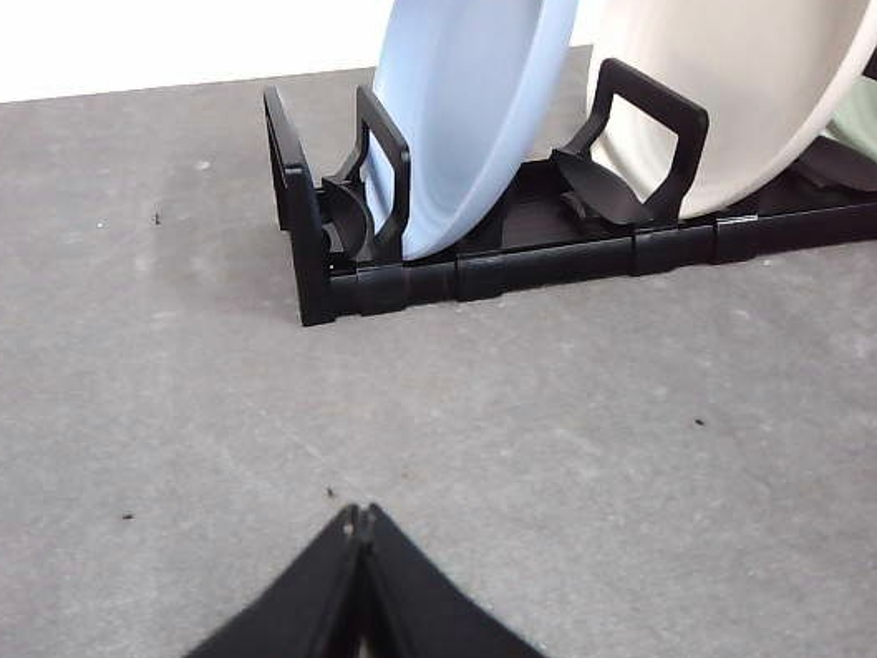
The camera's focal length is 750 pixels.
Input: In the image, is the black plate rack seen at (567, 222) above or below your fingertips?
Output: The black plate rack seen at (567, 222) appears above the fingertips in the image.
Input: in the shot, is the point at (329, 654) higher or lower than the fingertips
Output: The point at (329, 654) is lower in the shot.
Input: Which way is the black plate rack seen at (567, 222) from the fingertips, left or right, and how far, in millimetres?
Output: It's 115mm to the right.
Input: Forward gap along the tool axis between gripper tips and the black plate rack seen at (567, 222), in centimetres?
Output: 32.1cm forward.
